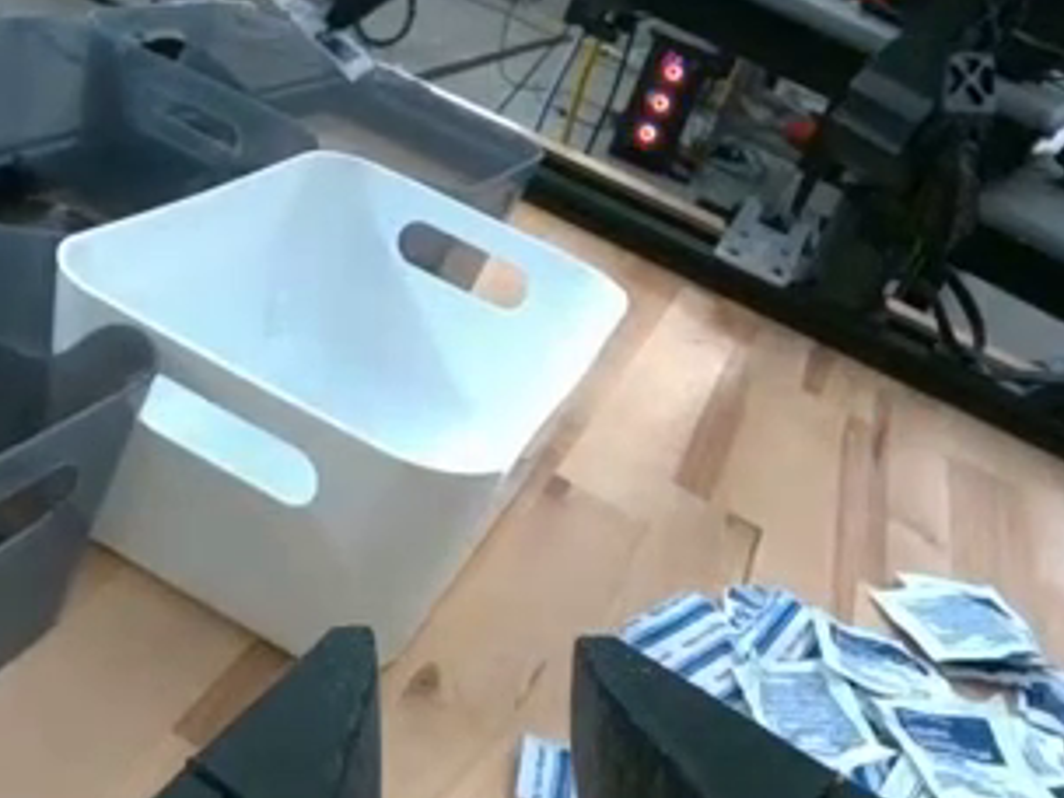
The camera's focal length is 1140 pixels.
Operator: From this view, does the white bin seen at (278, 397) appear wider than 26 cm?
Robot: No.
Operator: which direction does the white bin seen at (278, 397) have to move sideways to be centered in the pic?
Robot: Right.
